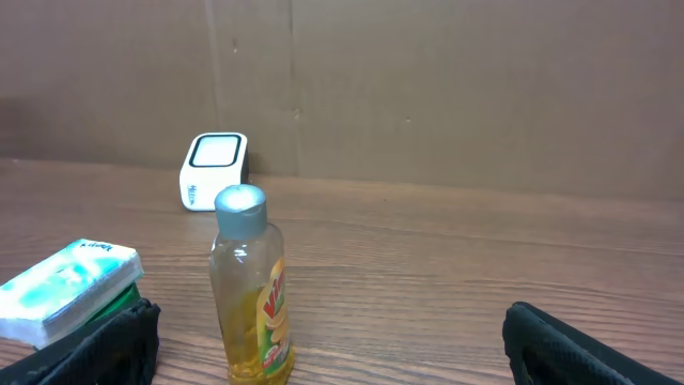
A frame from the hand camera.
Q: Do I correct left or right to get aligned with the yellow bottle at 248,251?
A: left
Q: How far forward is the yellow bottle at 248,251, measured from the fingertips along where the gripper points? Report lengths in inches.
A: 4.2
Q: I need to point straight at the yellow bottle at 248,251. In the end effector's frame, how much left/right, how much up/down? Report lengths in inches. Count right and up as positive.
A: -2.2, -2.1
